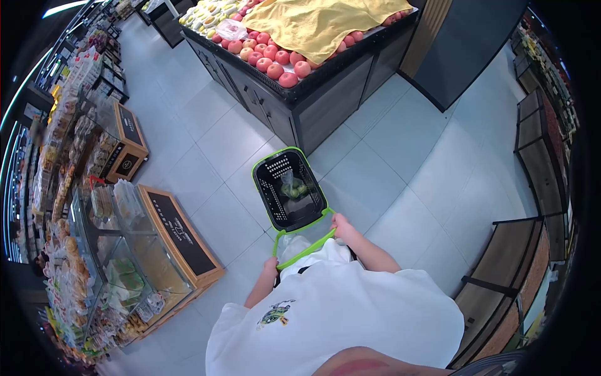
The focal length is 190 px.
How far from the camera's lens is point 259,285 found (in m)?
0.576

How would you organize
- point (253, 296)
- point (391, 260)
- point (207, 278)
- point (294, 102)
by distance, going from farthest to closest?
point (207, 278) > point (294, 102) > point (253, 296) > point (391, 260)

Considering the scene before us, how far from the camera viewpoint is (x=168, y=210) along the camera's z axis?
219.4 centimetres

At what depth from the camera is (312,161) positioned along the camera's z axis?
68.65 inches

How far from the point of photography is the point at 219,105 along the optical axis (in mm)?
1864

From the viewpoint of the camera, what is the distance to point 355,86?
1218mm

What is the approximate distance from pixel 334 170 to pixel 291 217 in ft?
1.861

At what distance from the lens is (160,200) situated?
2.075m

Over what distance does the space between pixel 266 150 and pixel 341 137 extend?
0.689m

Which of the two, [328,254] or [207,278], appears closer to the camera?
[328,254]

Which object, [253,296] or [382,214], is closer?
[253,296]

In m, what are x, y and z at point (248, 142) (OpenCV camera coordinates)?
(-0.400, -0.327, 1.768)

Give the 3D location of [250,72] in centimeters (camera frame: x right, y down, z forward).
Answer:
(-21.3, -55.4, 90.5)

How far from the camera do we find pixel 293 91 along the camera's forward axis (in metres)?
0.780

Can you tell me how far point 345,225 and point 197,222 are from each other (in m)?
1.471

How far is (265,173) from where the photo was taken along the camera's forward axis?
4.465 ft

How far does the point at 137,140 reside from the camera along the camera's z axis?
5.731 feet

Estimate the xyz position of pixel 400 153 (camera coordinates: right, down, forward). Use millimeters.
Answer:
(998, -210, 1549)

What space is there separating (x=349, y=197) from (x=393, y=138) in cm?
69.2

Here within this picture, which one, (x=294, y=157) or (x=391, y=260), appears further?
(x=294, y=157)

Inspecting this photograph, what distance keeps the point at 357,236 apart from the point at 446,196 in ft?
4.772

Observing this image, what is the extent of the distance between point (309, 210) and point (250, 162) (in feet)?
2.216

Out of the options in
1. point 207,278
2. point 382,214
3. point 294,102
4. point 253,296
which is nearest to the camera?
point 253,296
